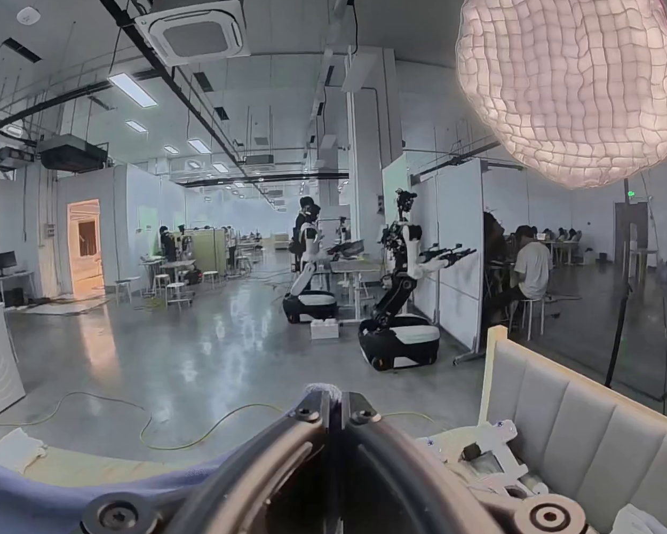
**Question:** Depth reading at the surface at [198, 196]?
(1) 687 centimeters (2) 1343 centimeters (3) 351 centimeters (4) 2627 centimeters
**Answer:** 1

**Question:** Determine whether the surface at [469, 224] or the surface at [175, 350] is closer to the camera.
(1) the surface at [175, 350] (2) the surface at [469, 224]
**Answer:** 2

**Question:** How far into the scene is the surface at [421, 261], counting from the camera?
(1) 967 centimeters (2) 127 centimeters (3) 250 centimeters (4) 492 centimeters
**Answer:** 3

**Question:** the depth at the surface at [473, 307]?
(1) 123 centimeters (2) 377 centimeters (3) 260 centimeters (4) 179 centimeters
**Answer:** 3

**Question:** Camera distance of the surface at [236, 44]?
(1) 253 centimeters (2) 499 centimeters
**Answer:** 1

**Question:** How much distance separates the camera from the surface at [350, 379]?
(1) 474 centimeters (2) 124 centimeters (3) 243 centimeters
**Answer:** 3

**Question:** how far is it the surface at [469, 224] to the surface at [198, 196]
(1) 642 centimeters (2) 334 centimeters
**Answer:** 1

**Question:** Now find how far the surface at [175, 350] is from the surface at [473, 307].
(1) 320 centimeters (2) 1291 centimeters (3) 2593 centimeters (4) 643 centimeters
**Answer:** 1

